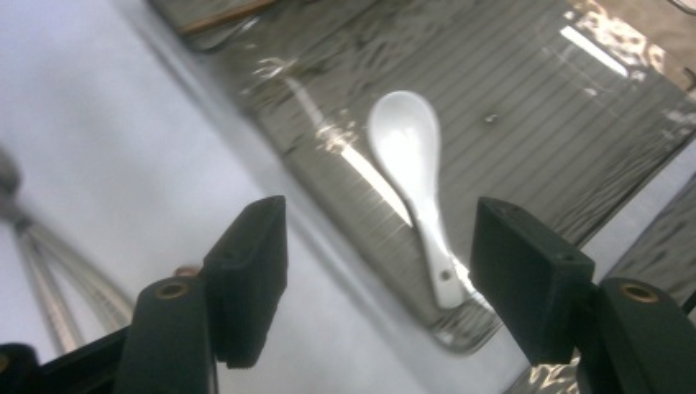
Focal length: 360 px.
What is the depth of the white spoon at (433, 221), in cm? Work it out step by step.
True size ≈ 13.4 cm
Endpoints: (391, 95), (460, 302)
Size in pixels = √((460 - 391)² + (302 - 95)²) = 218 px
Depth = focal length · true size / size in pixels = 360 · 13.4 / 218 = 22.1 cm
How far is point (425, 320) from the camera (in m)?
0.214
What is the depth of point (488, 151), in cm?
23.8
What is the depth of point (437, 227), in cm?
22.4
